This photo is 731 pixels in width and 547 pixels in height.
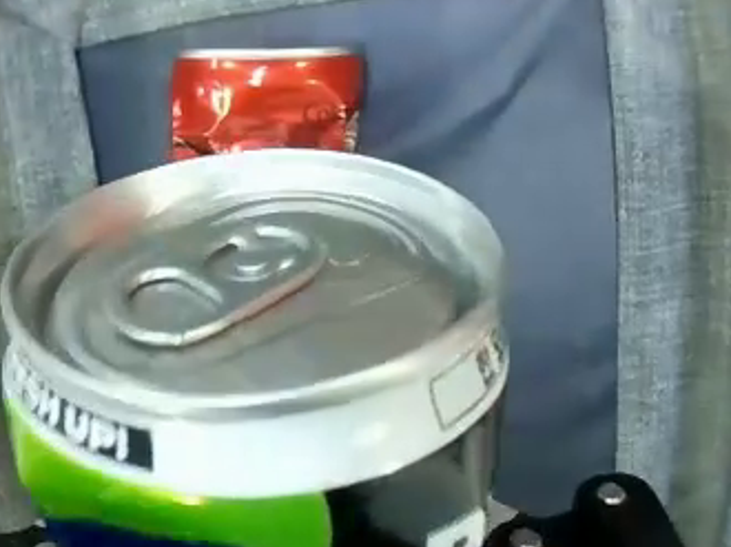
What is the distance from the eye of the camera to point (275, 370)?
0.316ft

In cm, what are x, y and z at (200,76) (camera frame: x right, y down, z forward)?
(-4.0, -4.8, 18.9)

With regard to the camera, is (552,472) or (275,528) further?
(552,472)

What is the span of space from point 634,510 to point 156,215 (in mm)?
89

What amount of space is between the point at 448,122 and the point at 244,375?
151 millimetres

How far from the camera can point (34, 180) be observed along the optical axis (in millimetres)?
240

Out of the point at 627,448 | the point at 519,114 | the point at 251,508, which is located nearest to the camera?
the point at 251,508

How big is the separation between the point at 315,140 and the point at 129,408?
0.112m

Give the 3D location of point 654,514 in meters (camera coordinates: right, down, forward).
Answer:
(0.044, 0.036, 0.112)

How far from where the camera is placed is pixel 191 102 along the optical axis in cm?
19.2

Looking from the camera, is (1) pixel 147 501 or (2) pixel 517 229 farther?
(2) pixel 517 229

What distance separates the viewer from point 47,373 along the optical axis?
0.099 metres

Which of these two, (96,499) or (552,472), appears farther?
(552,472)

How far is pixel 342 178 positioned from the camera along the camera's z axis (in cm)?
13.6

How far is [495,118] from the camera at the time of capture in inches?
9.02

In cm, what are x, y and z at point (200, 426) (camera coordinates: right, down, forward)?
(-1.9, 1.8, 9.2)

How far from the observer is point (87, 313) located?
0.109 metres

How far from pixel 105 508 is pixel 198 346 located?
0.025m

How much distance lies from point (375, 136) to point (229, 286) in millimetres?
131

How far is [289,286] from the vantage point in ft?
0.364

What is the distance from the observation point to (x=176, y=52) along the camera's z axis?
0.230 meters

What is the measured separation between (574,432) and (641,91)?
109 millimetres

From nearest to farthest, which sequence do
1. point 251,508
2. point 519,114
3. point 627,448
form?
point 251,508, point 519,114, point 627,448
